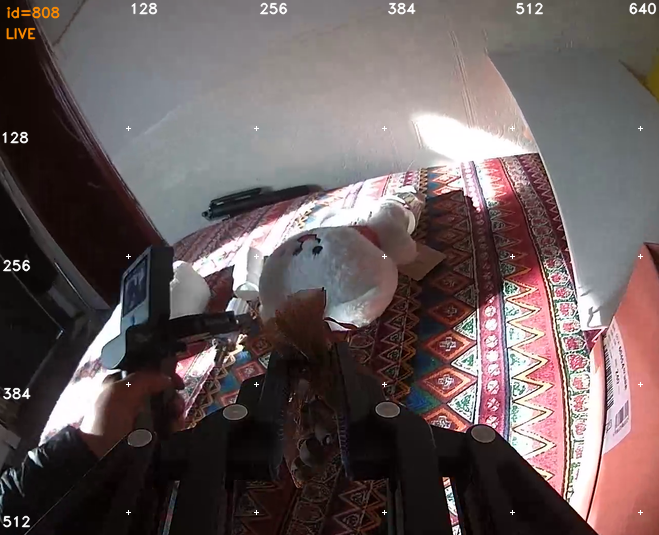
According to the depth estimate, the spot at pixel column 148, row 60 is 22.9in from the camera.
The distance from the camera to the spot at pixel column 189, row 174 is 31.9in.
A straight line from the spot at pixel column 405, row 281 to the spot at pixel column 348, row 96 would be 17.3in long.
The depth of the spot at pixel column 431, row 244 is 15.5in.
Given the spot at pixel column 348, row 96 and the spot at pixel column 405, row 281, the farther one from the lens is the spot at pixel column 348, row 96.
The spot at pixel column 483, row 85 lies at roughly 19.6in from the camera.
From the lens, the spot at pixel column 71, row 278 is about 57.4in away.
